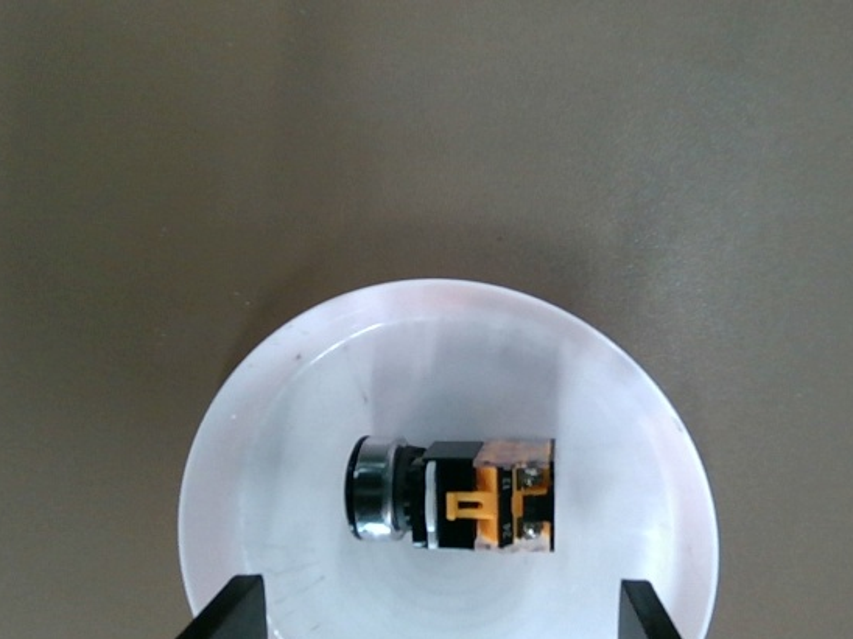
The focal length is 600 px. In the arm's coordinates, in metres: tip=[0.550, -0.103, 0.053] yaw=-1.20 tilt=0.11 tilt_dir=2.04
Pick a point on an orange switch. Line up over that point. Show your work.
Orange switch: pixel (453, 496)
Spot straight below the gripper: (474, 517)
Error right in the picture ≈ -0.002 m
Error up in the picture ≈ 0.021 m
Picture right, in the arm's axes = (cos(yaw), sin(yaw)) = (cos(-1.20), sin(-1.20)) = (0.362, -0.932)
Picture up, in the arm's axes = (-sin(yaw), cos(yaw)) = (0.932, 0.362)
Move = error right × picture right + error up × picture up = -0.002 × (0.362, -0.932) + 0.021 × (0.932, 0.362) = (0.019, 0.009) m
New position = tip + move = (0.550, -0.103) + (0.019, 0.009) = (0.569, -0.094) m
Length of the move = √(0.019² + 0.009²) = 0.021 m
Lined up before moving (within 0.02 m)? 0.021 ≥ 0.02, so no
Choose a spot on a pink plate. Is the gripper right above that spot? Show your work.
Pink plate: pixel (298, 420)
Spot straight below the gripper: (474, 517)
Error right in the picture ≈ -0.063 m
Error up in the picture ≈ 0.037 m
Picture right, in the arm's axes = (cos(yaw), sin(yaw)) = (cos(-1.20), sin(-1.20)) = (0.362, -0.932)
Picture up, in the arm's axes = (-sin(yaw), cos(yaw)) = (0.932, 0.362)
Move = error right × picture right + error up × picture up = -0.063 × (0.362, -0.932) + 0.037 × (0.932, 0.362) = (0.012, 0.072) m
New position = tip + move = (0.550, -0.103) + (0.012, 0.072) = (0.562, -0.031) m
Length of the move = √(0.012² + 0.072²) = 0.073 m
Lined up (within 0.02 m)? 0.073 ≥ 0.02, so no
